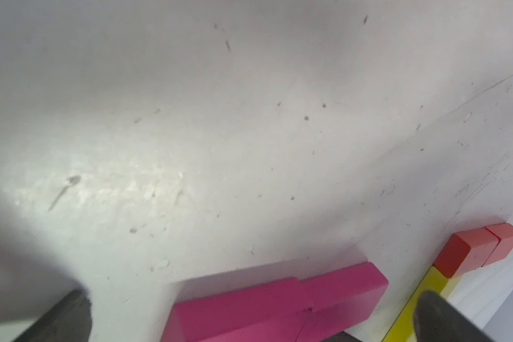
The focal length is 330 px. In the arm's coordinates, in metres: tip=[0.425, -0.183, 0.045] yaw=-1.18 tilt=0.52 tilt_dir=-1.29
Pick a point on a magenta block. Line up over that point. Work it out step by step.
Magenta block: pixel (226, 331)
Spot straight below the gripper: (220, 245)
Offset right in the image: about -0.005 m
Offset up in the image: about -0.027 m
Image right, in the arm's axes = (cos(yaw), sin(yaw)) = (cos(-1.18), sin(-1.18)) = (0.381, -0.925)
Image up, in the arm's axes = (-sin(yaw), cos(yaw)) = (0.925, 0.381)
Move = offset right * image right + offset up * image up = -0.005 * (0.381, -0.925) + (-0.027) * (0.925, 0.381) = (-0.027, -0.006) m
Target = tip + move = (0.425, -0.183) + (-0.027, -0.006) = (0.398, -0.189) m
Distance to move = sqrt((-0.027)^2 + (-0.006)^2) = 0.028 m
Lined up before moving (within 0.02 m)? 0.028 >= 0.02, so no
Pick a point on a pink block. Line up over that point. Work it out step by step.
Pink block: pixel (346, 293)
Spot straight below the gripper: (220, 245)
Offset right in the image: about 0.058 m
Offset up in the image: about -0.055 m
Image right, in the arm's axes = (cos(yaw), sin(yaw)) = (cos(-1.18), sin(-1.18)) = (0.381, -0.925)
Image up, in the arm's axes = (-sin(yaw), cos(yaw)) = (0.925, 0.381)
Move = offset right * image right + offset up * image up = 0.058 * (0.381, -0.925) + (-0.055) * (0.925, 0.381) = (-0.029, -0.075) m
Target = tip + move = (0.425, -0.183) + (-0.029, -0.075) = (0.396, -0.258) m
Distance to move = sqrt((-0.029)^2 + (-0.075)^2) = 0.080 m
Lined up before moving (within 0.02 m)? 0.080 >= 0.02, so no
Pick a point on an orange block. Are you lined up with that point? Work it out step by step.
Orange block: pixel (469, 248)
Spot straight below the gripper: (220, 245)
Offset right in the image: about 0.186 m
Offset up in the image: about -0.102 m
Image right, in the arm's axes = (cos(yaw), sin(yaw)) = (cos(-1.18), sin(-1.18)) = (0.381, -0.925)
Image up, in the arm's axes = (-sin(yaw), cos(yaw)) = (0.925, 0.381)
Move = offset right * image right + offset up * image up = 0.186 * (0.381, -0.925) + (-0.102) * (0.925, 0.381) = (-0.023, -0.211) m
Target = tip + move = (0.425, -0.183) + (-0.023, -0.211) = (0.402, -0.394) m
Distance to move = sqrt((-0.023)^2 + (-0.211)^2) = 0.212 m
Lined up (within 0.02 m)? 0.212 >= 0.02, so no
